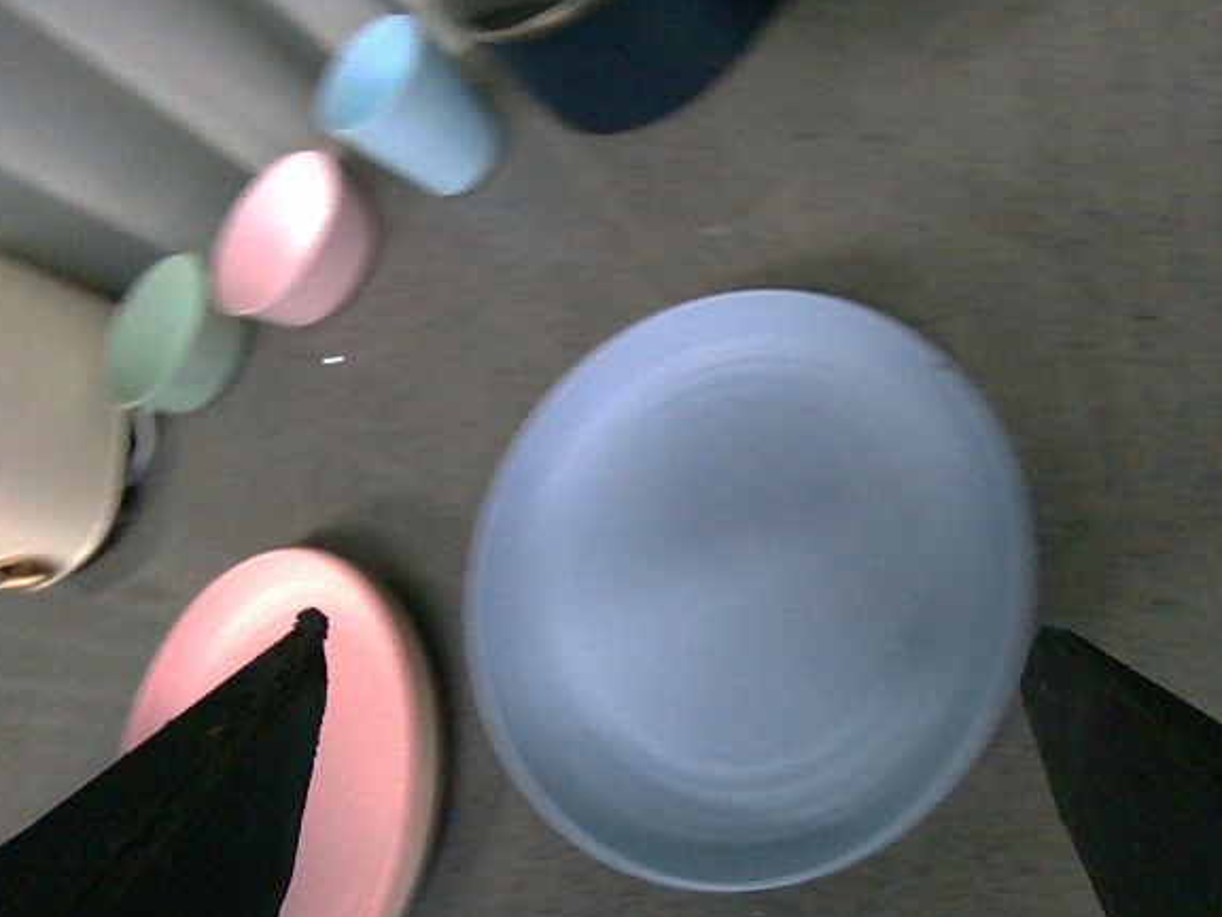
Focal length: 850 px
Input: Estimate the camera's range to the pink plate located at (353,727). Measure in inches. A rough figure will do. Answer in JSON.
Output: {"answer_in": 16}
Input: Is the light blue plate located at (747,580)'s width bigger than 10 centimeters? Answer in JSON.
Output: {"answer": true}
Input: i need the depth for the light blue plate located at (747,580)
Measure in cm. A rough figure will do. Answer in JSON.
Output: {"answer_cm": 33}
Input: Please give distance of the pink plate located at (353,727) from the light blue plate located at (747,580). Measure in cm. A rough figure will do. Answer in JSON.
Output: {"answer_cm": 21}
